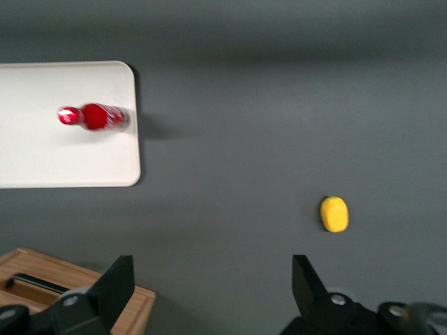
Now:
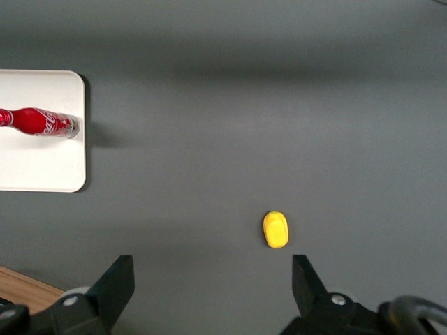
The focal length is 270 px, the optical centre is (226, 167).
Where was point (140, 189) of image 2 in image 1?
[195, 180]
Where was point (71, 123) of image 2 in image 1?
[124, 116]
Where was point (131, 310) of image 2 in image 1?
[191, 297]
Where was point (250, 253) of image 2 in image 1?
[307, 238]
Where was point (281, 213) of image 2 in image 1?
[340, 198]
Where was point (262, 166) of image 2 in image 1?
[319, 151]
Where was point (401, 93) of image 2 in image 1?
out of view
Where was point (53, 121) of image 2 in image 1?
[112, 115]
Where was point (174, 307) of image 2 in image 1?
[234, 292]
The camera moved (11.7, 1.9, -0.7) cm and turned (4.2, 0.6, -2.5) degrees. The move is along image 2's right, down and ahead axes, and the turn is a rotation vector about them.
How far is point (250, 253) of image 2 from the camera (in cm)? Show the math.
Same point in image 1: (307, 238)
Lens distortion: small
Without the rotation = (307, 238) rotated by (-4.2, -0.6, 2.5) degrees = (302, 263)
Parallax in x = 302 - 250 = 52 px
Pixels from centre = 302 - 226 = 76 px
Depth = (focal length * move right - pixels from centre * move ahead) / parallax = (270 * 11.7 - 76 * (-0.7)) / 52 = (3159 - (-53.2)) / 52 = 3212.2 / 52 = 61.8 cm
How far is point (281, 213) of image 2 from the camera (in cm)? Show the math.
Same point in image 1: (340, 198)
Lens distortion: small
Without the rotation = (340, 198) rotated by (-4.2, -0.6, 2.5) degrees = (336, 223)
Parallax in x = 336 - 281 = 55 px
Pixels from centre = 336 - 226 = 110 px
Depth = (focal length * move right - pixels from centre * move ahead) / parallax = (270 * 11.7 - 110 * (-0.7)) / 55 = (3159 - (-77)) / 55 = 3236 / 55 = 58.8 cm
